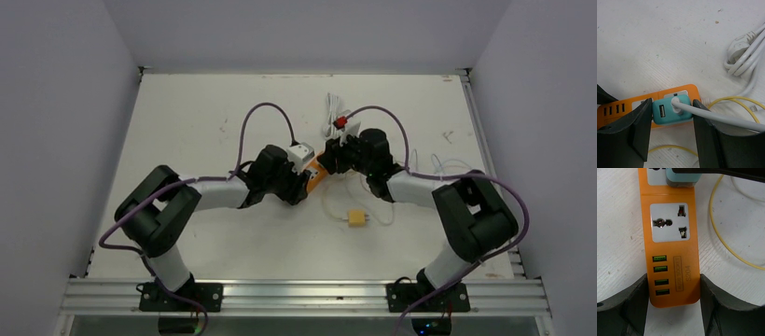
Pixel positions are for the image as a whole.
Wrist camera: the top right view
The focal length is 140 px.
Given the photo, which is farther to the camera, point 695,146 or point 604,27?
point 604,27

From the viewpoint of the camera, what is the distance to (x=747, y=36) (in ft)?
0.69

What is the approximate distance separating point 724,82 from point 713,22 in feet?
0.38

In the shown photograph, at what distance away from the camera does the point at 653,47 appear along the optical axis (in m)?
0.26

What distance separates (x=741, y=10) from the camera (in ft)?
0.85

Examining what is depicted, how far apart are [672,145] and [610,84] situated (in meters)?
0.16

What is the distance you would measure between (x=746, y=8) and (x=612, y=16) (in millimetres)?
275

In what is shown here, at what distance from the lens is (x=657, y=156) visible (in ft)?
0.67

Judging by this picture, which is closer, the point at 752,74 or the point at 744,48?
the point at 744,48

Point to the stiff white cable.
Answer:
[727,120]

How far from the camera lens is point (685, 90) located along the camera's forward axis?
18.7cm

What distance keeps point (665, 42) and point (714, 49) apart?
9.0 cm

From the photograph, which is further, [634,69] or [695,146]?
[634,69]

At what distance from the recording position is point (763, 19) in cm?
24.8

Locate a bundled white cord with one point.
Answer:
(755, 45)

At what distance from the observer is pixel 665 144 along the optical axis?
207 millimetres

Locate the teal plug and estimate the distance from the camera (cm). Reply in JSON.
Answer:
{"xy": [662, 117], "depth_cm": 13.0}

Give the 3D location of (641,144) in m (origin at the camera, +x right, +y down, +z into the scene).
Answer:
(-0.028, 0.042, 0.094)

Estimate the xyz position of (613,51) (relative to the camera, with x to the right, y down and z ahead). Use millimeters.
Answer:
(-136, -65, 269)

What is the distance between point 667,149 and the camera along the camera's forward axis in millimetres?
205
